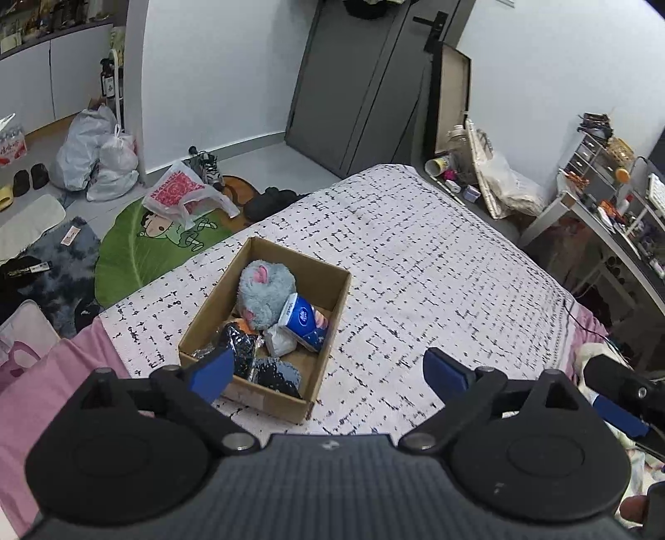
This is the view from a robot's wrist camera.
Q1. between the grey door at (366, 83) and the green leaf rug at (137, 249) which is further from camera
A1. It would be the grey door.

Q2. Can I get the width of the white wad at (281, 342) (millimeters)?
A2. 38 mm

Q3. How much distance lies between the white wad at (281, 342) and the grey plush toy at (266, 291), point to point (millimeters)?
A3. Close to 69 mm.

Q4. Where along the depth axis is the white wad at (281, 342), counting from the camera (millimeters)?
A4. I'd estimate 395 mm.

